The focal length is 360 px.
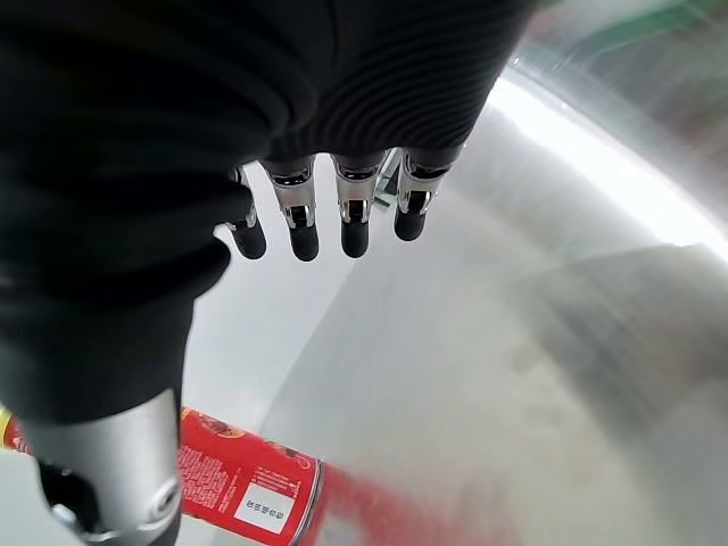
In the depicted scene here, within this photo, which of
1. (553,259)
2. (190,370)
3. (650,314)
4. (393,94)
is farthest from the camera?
(190,370)

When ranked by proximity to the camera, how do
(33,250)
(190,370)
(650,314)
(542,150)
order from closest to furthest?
1. (33,250)
2. (650,314)
3. (542,150)
4. (190,370)

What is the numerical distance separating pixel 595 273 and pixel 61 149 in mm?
187

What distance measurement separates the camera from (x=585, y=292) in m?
0.160

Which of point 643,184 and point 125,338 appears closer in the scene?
point 125,338

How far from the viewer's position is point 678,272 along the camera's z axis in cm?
12.8

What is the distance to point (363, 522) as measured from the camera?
0.717 ft

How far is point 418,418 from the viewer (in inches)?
8.87

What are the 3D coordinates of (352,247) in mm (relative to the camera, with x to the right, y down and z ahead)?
(3, -22, 180)

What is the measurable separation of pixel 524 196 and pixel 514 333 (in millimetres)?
114

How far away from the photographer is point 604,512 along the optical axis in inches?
4.33

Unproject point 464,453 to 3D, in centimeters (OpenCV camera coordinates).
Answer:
(5.8, 8.0, 17.6)

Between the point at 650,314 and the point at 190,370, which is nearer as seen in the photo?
the point at 650,314

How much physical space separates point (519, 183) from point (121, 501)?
0.286 metres

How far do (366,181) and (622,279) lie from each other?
0.369 ft

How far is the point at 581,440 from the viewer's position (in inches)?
5.03

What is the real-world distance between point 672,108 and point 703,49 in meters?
0.030

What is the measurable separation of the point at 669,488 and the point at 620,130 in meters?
0.181

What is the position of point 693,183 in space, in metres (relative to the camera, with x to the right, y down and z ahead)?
(0.142, -0.044, 0.146)

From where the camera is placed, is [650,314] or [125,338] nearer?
[125,338]

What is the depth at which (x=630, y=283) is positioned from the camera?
0.466 ft

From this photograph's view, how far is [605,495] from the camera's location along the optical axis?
112mm

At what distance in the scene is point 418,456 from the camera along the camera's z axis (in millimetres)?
207
